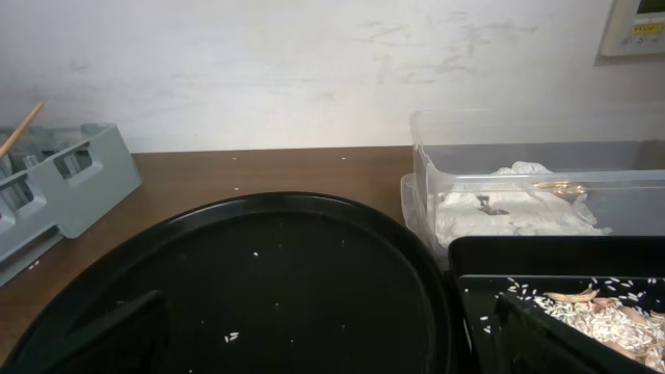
From the camera's viewpoint, the closer of the spot at x=191, y=181 and the spot at x=608, y=274 is the spot at x=608, y=274.
The z-distance from the camera to the spot at x=251, y=53 is 22.4 inches.
Given the spot at x=251, y=248 and the spot at x=580, y=134, the farther one from the lens is the spot at x=580, y=134.
The camera depth at the spot at x=510, y=264 is 12.5 inches.
